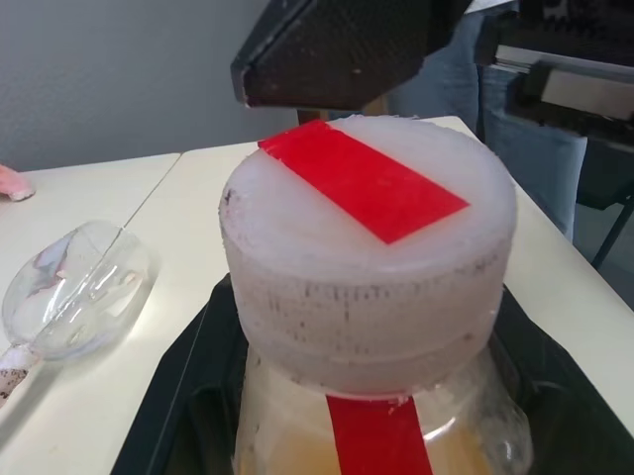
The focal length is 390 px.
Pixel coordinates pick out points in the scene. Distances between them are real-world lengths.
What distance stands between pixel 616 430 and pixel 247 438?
0.183 feet

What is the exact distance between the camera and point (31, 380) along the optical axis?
262 mm

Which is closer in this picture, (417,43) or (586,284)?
(417,43)

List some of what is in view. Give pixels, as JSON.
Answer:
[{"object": "wine glass", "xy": [75, 288]}]

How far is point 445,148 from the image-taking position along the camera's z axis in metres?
0.07

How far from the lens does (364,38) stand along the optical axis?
0.07 metres

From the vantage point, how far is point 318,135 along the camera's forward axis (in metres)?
0.07

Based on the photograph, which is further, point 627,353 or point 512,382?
point 627,353

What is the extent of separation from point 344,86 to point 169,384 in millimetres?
60

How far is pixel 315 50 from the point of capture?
0.217 ft

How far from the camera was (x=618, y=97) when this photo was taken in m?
0.09

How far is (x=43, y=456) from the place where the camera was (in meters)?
0.22

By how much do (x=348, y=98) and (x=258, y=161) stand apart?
0.02 meters

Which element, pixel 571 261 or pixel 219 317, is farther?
pixel 571 261

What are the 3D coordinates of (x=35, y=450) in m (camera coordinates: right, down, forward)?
(-0.157, 0.119, 0.219)

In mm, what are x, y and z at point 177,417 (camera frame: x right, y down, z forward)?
(-20, 25, 56)

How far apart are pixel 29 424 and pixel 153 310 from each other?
99 mm

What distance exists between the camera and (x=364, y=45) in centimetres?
7.3
